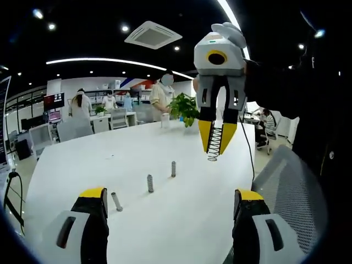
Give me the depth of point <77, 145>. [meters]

The camera is 0.642 m from point <77, 145>.

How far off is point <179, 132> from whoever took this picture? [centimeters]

The depth is 100.1 cm.

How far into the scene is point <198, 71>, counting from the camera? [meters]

I'd say 0.165 m.

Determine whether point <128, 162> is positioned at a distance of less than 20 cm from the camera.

Nope

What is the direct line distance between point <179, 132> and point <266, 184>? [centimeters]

It's about 81.2 cm.

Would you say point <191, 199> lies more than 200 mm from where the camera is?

Yep

